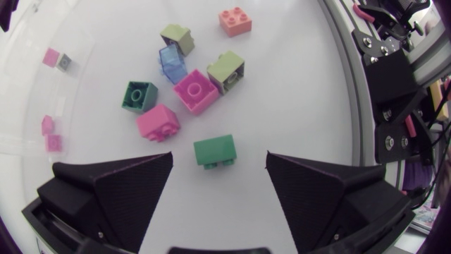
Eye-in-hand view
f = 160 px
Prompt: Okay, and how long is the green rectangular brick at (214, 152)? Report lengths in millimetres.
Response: 31 mm

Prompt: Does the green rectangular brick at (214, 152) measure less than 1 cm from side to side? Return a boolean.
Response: false

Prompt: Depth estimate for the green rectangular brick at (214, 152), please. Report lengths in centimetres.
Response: 12.1 cm

